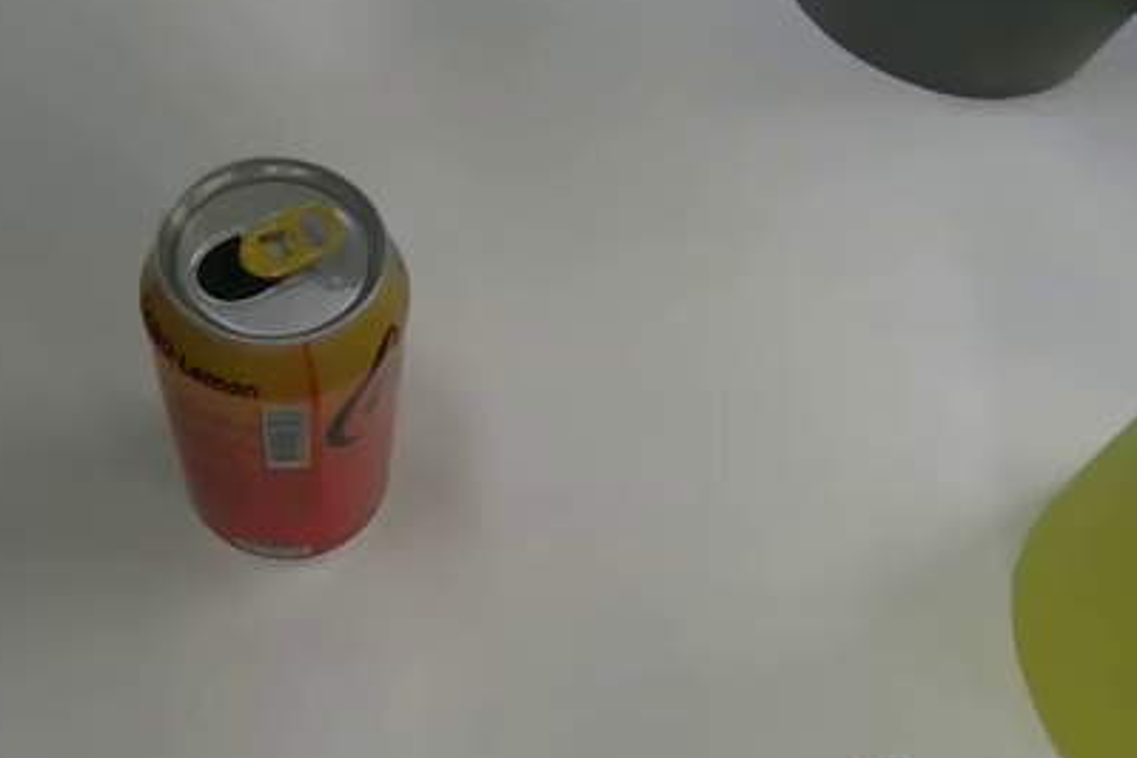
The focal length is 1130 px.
Grasp planning: width of the can at (274, 326)?
A: 3.5 centimeters
B: 10.2 centimeters
C: 6.0 centimeters
C: 6.0 centimeters
